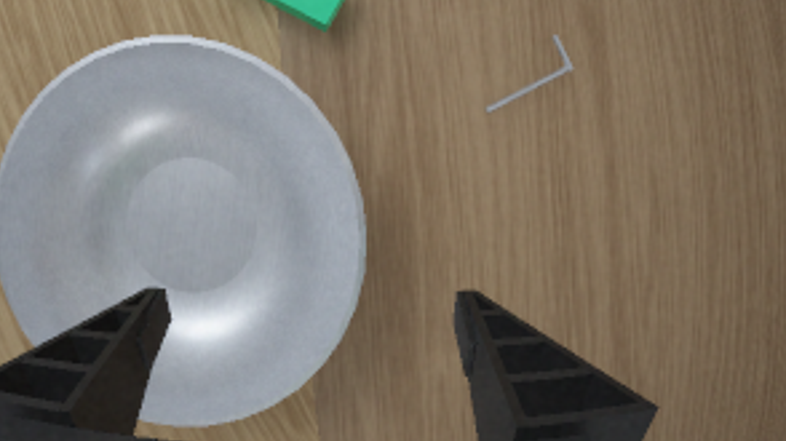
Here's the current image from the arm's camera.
Do you know how far the fingertips are from the bowl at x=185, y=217? Reply in plain English.
Straight-line range from the fingertips to the bowl: 18.1 centimeters.

Figure out the distance from the fingertips to the hex key. Reply in plain English.
The straight-line distance between the gripper tips and the hex key is 21.5 centimeters.

I'm trying to aim at the point at x=696, y=41 — tell me the sideways and up/down shift. Reply in plain English.
Getting the TCP in line with the point at x=696, y=41 takes 22.0 centimeters right and 2.5 centimeters up.

